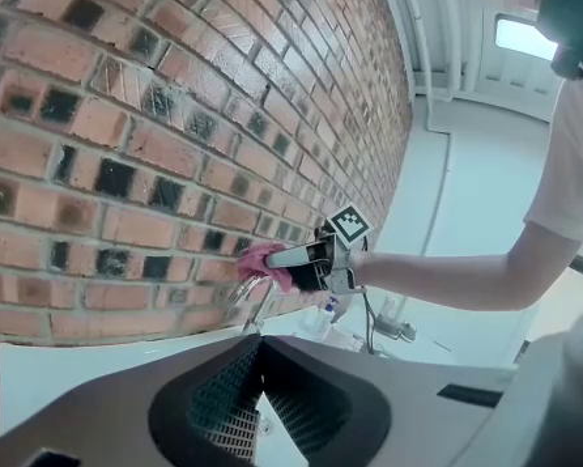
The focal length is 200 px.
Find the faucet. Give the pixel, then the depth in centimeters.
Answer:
(262,309), 45.0 centimeters

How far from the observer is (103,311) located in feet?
0.725

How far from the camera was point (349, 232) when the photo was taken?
330 millimetres

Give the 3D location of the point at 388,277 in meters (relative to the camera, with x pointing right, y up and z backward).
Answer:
(0.180, -0.081, -0.345)

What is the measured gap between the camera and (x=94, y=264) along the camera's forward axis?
0.198m

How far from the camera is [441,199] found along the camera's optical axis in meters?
1.418

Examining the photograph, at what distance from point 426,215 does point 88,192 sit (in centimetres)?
187.5

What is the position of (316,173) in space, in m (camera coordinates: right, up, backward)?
(0.076, 0.175, -0.564)

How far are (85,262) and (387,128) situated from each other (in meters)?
1.315

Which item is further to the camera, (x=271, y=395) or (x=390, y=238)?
(x=390, y=238)

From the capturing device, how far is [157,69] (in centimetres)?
18.2

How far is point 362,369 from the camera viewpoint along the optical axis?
2.66 inches

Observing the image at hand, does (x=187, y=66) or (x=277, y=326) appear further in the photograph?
(x=277, y=326)

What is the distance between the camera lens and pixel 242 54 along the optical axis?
265 millimetres

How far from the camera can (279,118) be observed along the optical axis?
38.1cm

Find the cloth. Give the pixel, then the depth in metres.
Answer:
(259, 258), 0.343 metres

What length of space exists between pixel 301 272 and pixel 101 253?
0.325 metres

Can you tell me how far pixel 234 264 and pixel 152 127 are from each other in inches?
12.30

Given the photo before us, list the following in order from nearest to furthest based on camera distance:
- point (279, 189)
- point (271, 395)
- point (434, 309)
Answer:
point (271, 395)
point (279, 189)
point (434, 309)
